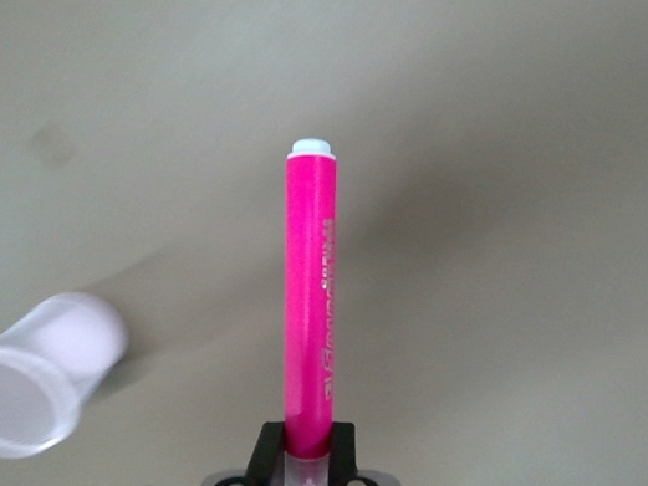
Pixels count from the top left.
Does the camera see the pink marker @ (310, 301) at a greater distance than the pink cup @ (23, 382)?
nope
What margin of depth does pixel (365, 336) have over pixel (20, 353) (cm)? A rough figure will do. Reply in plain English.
Pixel (365, 336) is farther by 10 cm.
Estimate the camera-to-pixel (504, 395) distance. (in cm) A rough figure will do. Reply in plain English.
Depth: 44 cm.
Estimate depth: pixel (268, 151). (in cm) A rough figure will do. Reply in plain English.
It's about 37 cm away.
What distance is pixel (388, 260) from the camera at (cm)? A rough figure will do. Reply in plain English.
About 39 cm from the camera.
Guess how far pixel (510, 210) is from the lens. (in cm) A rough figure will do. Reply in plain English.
38 cm.
